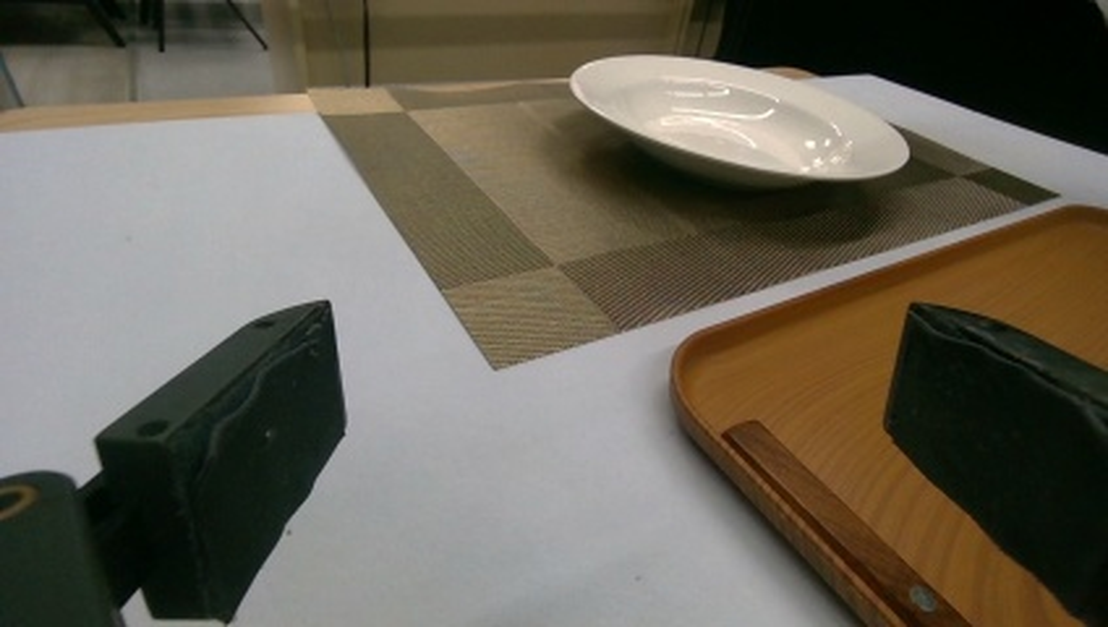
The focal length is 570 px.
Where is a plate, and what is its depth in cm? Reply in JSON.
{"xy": [738, 116], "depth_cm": 42.4}
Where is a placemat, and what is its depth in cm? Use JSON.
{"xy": [550, 223], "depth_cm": 28.8}
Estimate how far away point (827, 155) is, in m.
0.371
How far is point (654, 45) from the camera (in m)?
1.891
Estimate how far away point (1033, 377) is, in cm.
6.7
